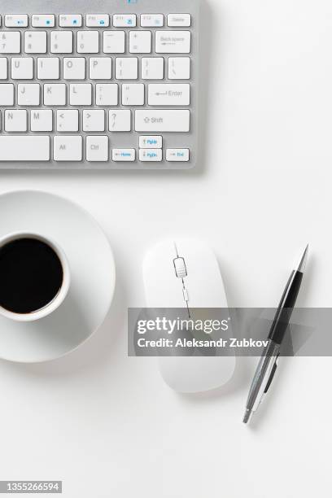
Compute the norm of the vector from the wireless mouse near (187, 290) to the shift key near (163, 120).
The shift key near (163, 120) lies at a distance from the wireless mouse near (187, 290) of about 0.123 m.
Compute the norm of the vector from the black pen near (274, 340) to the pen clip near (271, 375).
The pen clip near (271, 375) lies at a distance from the black pen near (274, 340) of about 0.026 m.
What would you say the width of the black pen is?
The real-world width of the black pen is close to 0.009 m.
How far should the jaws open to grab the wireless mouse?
A gripper closing on the wireless mouse needs an opening of about 0.056 m.
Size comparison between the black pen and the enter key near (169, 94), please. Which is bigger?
The bigger of the two, the black pen or the enter key near (169, 94), is the black pen.
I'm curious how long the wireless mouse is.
The span of the wireless mouse along its longest direction is 0.111 m.
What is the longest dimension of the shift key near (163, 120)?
Taking its longest dimension, the shift key near (163, 120) measures about 0.039 m.
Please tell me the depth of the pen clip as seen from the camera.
The distance between the camera and the pen clip comes out to 0.573 m.
